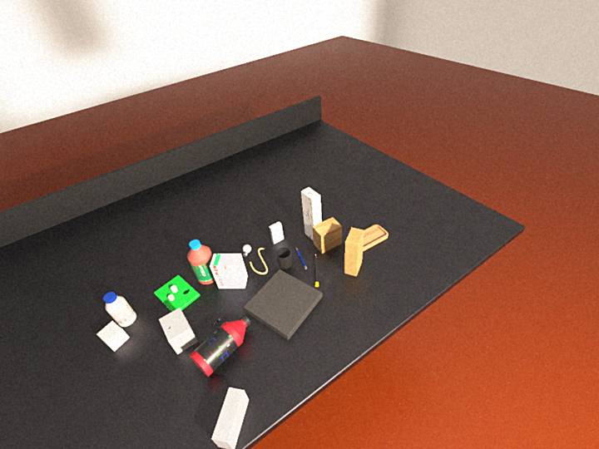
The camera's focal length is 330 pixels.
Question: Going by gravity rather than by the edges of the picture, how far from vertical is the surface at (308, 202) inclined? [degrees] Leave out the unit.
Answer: 1

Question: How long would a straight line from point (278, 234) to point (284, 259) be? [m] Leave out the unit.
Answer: 0.136

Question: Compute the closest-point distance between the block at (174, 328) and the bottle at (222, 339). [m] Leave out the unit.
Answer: 0.043

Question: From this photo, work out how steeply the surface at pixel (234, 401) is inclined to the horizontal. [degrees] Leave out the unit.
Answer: 0

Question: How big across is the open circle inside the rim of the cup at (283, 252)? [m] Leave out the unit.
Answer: 0.044

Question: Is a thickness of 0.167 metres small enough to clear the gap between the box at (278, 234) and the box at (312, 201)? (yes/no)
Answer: No

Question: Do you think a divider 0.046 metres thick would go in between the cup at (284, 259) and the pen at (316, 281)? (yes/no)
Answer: Yes

